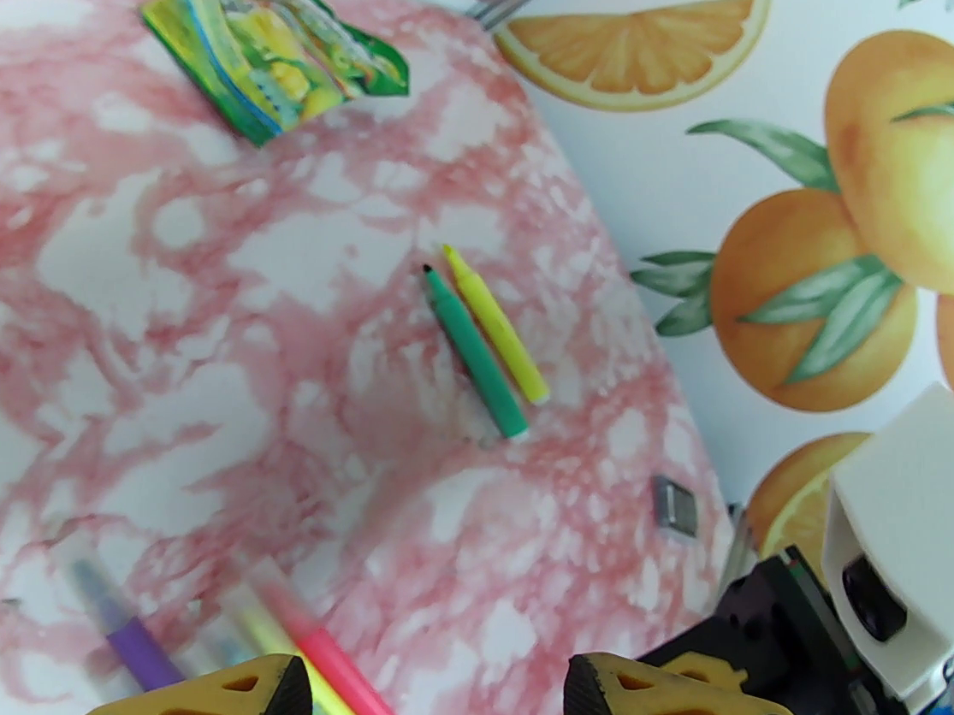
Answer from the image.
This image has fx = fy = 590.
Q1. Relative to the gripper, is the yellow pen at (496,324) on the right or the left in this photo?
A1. Right

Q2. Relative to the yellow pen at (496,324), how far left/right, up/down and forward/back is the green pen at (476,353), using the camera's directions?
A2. 1.5 cm to the left, 2.0 cm down, 2.3 cm back

